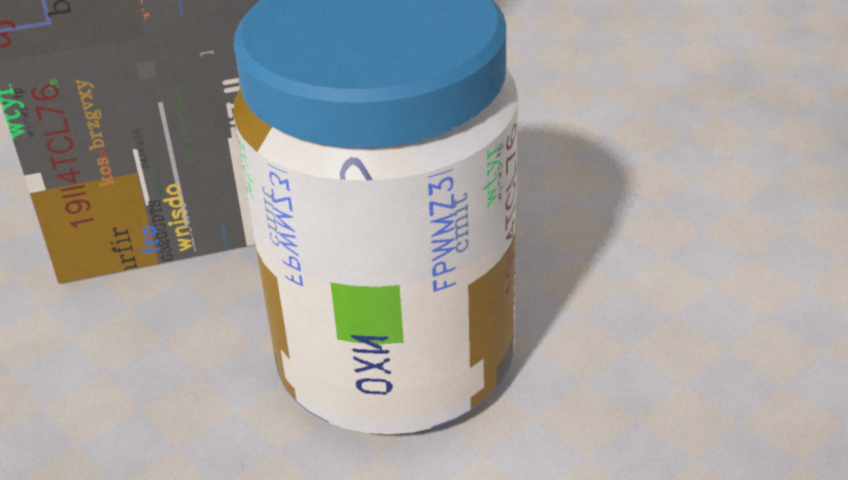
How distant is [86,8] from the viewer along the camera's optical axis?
309mm

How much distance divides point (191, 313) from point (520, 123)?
0.471 feet

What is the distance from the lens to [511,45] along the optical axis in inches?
18.33

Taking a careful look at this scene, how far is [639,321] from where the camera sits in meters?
0.338

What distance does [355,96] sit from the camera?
240 mm

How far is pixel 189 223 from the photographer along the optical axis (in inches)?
14.17

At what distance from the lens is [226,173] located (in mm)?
352

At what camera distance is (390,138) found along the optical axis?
246 mm

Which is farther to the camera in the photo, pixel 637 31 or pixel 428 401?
pixel 637 31

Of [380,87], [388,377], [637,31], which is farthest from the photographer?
[637,31]

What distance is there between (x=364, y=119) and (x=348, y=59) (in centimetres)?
1.6

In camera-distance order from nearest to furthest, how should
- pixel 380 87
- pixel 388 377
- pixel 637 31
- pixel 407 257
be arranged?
pixel 380 87
pixel 407 257
pixel 388 377
pixel 637 31

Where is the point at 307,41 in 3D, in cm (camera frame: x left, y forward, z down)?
(2.6, 25.6, -4.4)

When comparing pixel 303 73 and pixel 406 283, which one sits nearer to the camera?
pixel 303 73

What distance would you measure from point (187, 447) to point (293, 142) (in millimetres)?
99

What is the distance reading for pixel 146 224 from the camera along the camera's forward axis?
356mm

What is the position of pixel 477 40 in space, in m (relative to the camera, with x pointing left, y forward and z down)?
(-0.012, 0.254, -0.044)

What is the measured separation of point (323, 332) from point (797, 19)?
0.284 meters

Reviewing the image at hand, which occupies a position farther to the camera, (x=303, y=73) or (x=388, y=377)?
(x=388, y=377)

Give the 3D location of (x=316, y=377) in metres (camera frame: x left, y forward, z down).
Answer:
(0.027, 0.295, 0.035)

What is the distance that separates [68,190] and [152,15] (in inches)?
2.43

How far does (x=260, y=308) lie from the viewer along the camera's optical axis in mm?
349

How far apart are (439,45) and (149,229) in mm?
142
